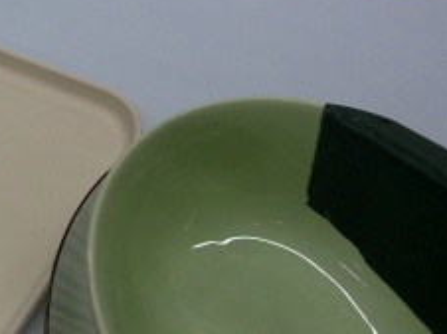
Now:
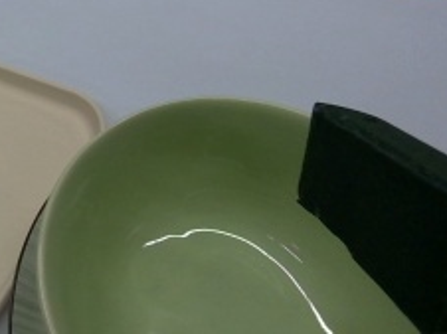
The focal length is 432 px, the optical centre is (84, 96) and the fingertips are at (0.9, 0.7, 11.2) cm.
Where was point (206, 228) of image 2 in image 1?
[249, 235]
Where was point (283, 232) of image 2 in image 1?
[336, 243]
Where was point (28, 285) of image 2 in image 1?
[65, 289]
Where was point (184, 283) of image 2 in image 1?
[227, 294]
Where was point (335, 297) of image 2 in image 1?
[387, 315]
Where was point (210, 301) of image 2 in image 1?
[256, 314]
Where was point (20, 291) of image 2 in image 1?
[57, 294]
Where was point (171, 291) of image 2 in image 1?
[213, 302]
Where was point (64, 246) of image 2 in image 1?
[110, 248]
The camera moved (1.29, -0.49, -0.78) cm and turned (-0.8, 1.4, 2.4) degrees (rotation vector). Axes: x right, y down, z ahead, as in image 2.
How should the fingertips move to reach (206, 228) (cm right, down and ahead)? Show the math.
Match in image 1: (249, 235)
Lens distortion: small
With the camera's turn undone = (249, 235) rotated by (0.8, -1.4, -2.4) degrees = (242, 220)
Parallax in x = 242 - 206 = 36 px
Pixels from centre = 242 - 84 = 158 px
Depth = (focal length * move right - pixels from centre * move ahead) / parallax = (432 * 1.29 - 158 * (-0.78)) / 36 = (557.28 - (-123.24)) / 36 = 680.52 / 36 = 18.9 cm
Right of the camera = (x - centre x) * depth / focal length = (206 - 84) * 18.9 / 432 = 5.3 cm
Down from the camera = (y - centre y) * depth / focal length = (228 - 96) * 18.9 / 432 = 5.8 cm
Offset = (right, down, depth) - fingertips = (5.3, 5.8, 18.9) - (0.9, 0.7, 11.2) = (4.4, 5.1, 7.7) cm
Between the fingers? no
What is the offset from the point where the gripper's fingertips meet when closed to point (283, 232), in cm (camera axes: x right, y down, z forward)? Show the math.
Match in image 1: (336, 243)
Lens distortion: small
With the camera's turn undone = (336, 243) rotated by (0.8, -1.4, -2.4) degrees = (327, 224)
Parallax in x = 327 - 283 = 44 px
Pixels from centre = 327 - 84 = 243 px
Depth = (focal length * move right - pixels from centre * move ahead) / parallax = (432 * 1.29 - 243 * (-0.78)) / 44 = (557.28 - (-189.54)) / 44 = 746.82 / 44 = 17.0 cm
Right of the camera = (x - centre x) * depth / focal length = (283 - 84) * 17.0 / 432 = 7.8 cm
Down from the camera = (y - centre y) * depth / focal length = (232 - 96) * 17.0 / 432 = 5.4 cm
Offset = (right, down, depth) - fingertips = (7.8, 5.4, 17.0) - (0.9, 0.7, 11.2) = (6.9, 4.7, 5.8) cm
Between the fingers? no
